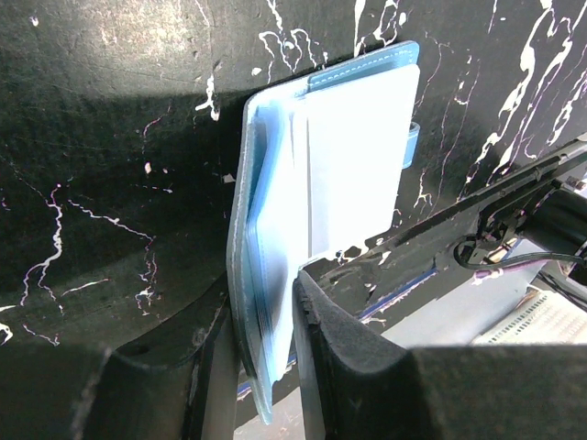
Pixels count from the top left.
Operator: In this photo, does point (x=492, y=163) lie less than 100mm from the point the shot was taken from?
Robot: no
Operator: I'm trying to tell which is farther from the camera, point (x=518, y=51) or point (x=246, y=44). Tell me briefly.
Robot: That would be point (x=518, y=51).
Operator: Could you estimate how far point (x=271, y=324) is from the camera? (Unit: mm) Tell me briefly.
Robot: I'd say 138mm.
Operator: what is distance of point (x=257, y=246) to the camera
(Unit: mm) Tell me briefly.
Robot: About 120mm from the camera.
